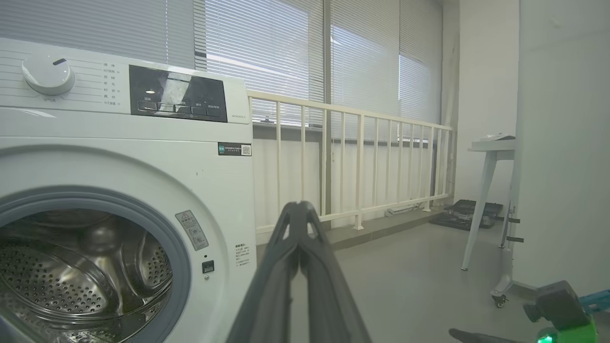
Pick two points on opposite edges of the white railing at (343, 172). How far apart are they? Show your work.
Real size ~ 78.6 cm
Edges: (336, 219), (355, 108)
Size in the image = sqrt((355 - 336)**2 + (219 - 108)**2) = 113 px
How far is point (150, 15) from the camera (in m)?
1.184
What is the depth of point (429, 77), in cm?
241.1
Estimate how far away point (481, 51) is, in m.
2.292
